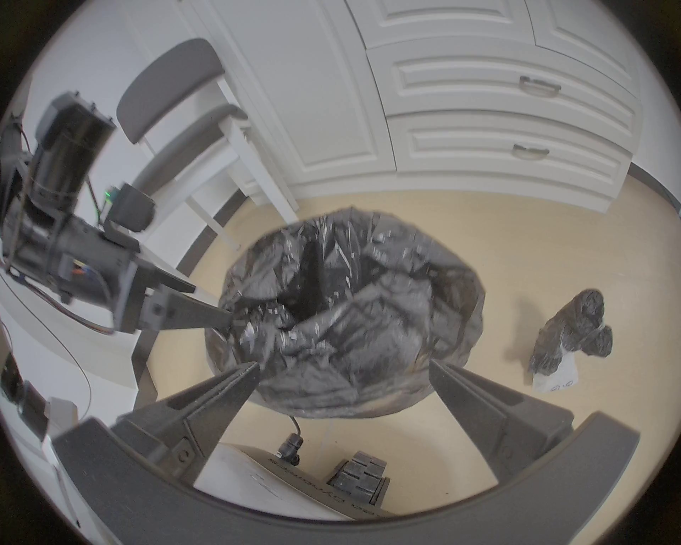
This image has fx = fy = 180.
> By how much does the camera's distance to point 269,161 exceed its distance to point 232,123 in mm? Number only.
357
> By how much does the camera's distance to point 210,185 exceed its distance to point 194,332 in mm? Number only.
279
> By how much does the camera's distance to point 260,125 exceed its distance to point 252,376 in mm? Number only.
433
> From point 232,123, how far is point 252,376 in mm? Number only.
349
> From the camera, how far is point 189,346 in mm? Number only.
549
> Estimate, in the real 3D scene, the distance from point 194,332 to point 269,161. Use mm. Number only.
710
